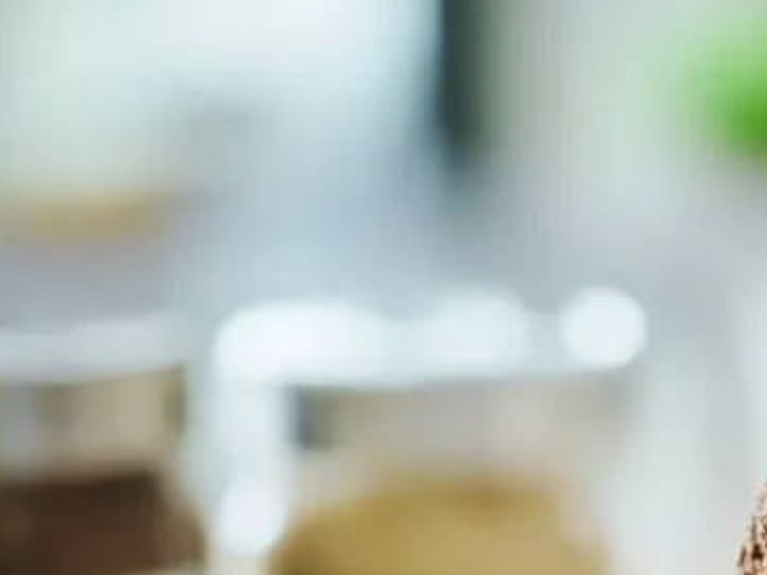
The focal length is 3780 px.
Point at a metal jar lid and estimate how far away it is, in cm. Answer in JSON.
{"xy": [430, 371], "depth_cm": 61.3}
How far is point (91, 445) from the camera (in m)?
0.568
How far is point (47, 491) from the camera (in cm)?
57.1
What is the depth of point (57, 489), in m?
0.571
